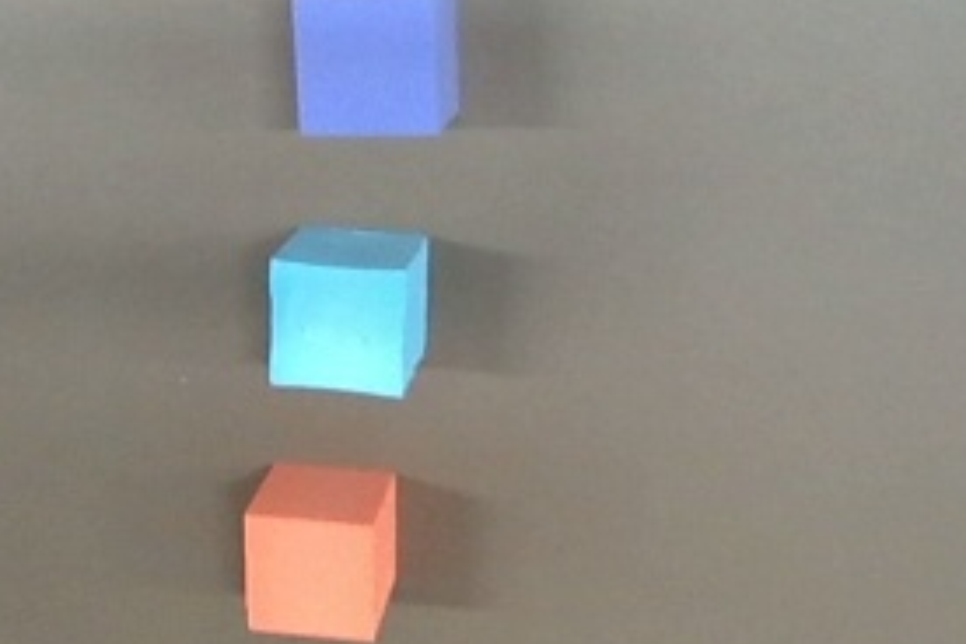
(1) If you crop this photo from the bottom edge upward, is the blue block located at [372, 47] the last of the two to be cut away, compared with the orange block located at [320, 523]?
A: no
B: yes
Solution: B
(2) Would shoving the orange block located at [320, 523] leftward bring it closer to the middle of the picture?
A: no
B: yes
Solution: A
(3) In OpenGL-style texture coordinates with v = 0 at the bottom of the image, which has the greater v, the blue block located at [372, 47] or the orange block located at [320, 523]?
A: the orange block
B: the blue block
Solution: B
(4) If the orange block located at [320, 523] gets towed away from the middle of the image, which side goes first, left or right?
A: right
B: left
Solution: B
